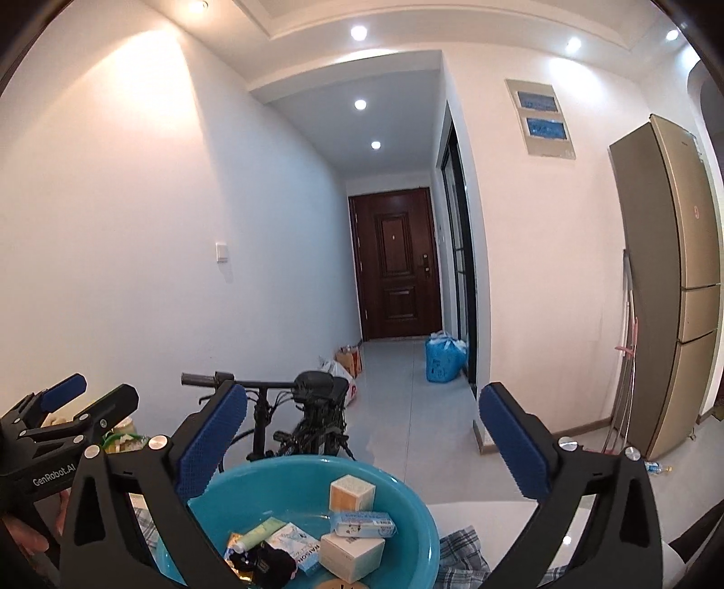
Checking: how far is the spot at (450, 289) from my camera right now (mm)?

3172

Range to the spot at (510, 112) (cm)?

106

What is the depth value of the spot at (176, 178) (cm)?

89

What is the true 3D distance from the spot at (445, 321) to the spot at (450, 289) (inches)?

23

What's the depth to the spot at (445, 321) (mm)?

3596

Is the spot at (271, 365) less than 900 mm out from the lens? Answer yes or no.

no

